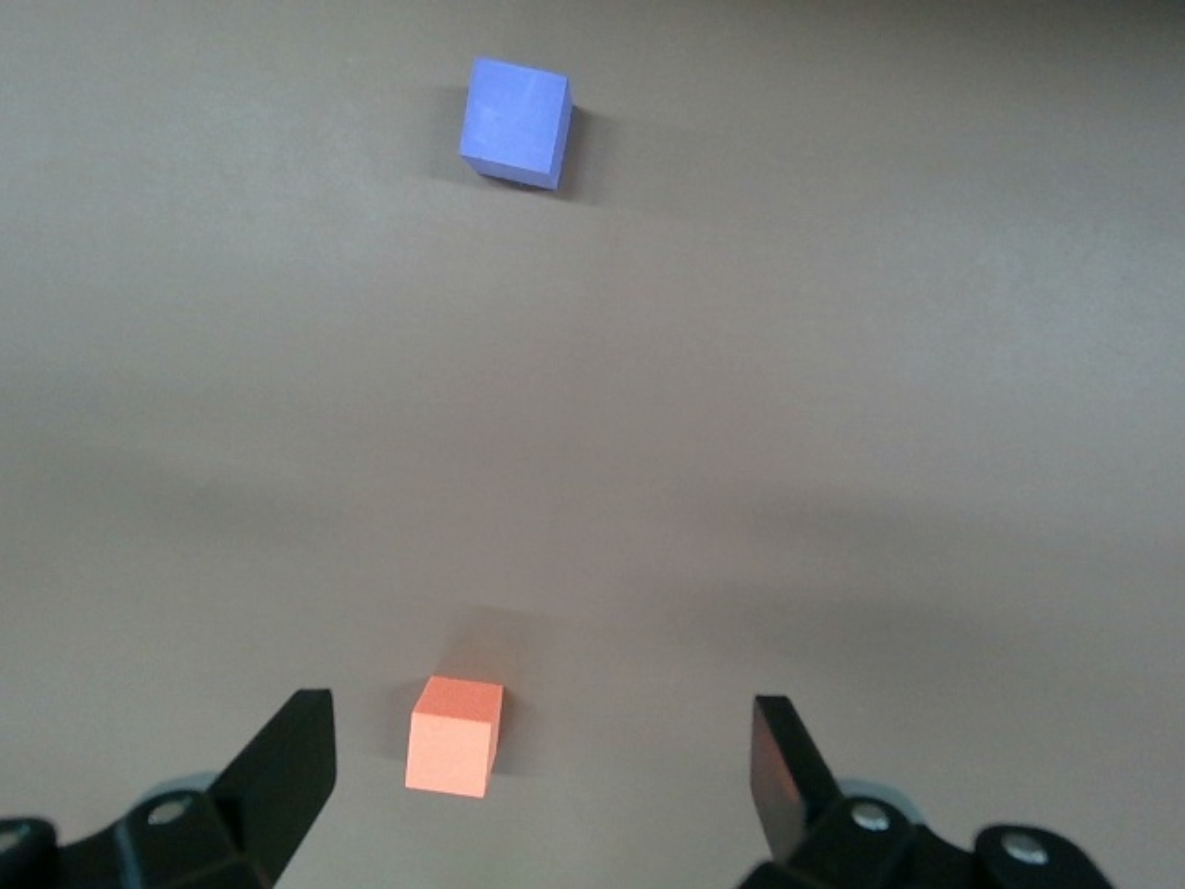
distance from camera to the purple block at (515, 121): 45.1 centimeters
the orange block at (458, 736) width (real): 6.4 centimeters
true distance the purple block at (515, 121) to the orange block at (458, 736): 43.0 centimeters
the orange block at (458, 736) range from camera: 52.8 centimeters
